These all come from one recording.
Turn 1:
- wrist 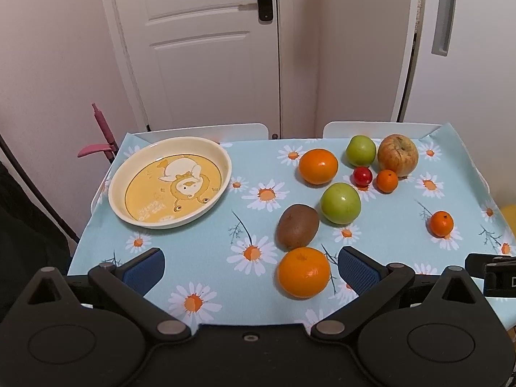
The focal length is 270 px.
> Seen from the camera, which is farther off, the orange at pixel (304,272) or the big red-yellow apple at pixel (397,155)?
the big red-yellow apple
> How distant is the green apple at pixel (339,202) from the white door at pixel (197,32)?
around 114.0 centimeters
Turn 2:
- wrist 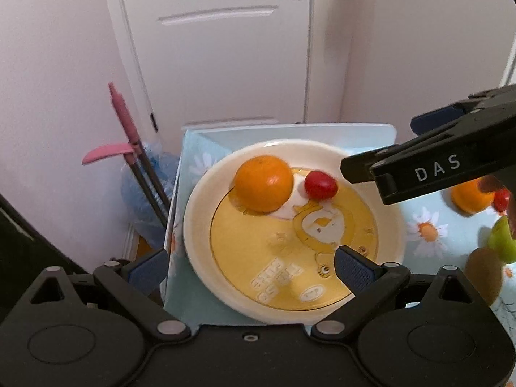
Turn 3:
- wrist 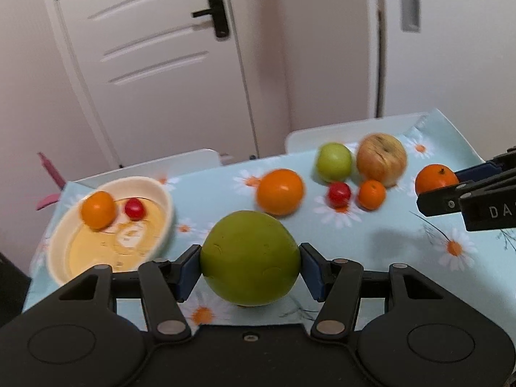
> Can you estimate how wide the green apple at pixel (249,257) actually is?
around 5.0 centimeters
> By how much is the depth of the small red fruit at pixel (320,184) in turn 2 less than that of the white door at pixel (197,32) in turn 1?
84.2 centimeters
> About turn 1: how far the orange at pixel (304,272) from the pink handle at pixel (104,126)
around 56.9 centimeters
